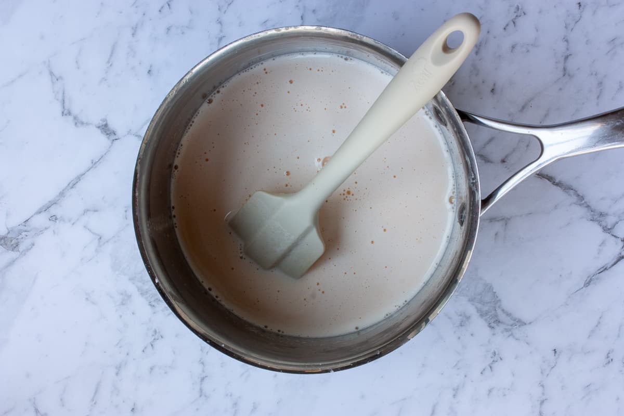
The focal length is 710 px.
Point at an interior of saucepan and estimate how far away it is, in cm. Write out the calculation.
Position in the image: (190, 286)
Endpoints: (168, 96), (407, 338)
Size in pixels = √((407 − 168)² + (338 − 96)²) = 340 px
Real size ≈ 19.3 cm
Distance from the camera = focal length × real size / size in pixels = 710 × 19.3 / 340 = 40.3 cm
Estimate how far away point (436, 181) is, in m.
0.424
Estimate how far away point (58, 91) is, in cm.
44.5
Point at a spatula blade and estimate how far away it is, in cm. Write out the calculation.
Position in the image: (278, 233)
Endpoints: (243, 207), (315, 259)
Size in pixels = √((315 − 243)² + (259 − 207)²) = 89 px
Real size ≈ 5.1 cm
Distance from the camera = focal length × real size / size in pixels = 710 × 5.1 / 89 = 40.7 cm
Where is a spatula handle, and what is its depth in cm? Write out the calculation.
Position in the image: (397, 105)
Endpoints: (309, 202), (473, 16)
Size in pixels = √((473 − 309)² + (202 − 16)²) = 248 px
Real size ≈ 11.8 cm
Distance from the camera = focal length × real size / size in pixels = 710 × 11.8 / 248 = 33.8 cm
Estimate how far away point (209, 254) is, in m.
0.431
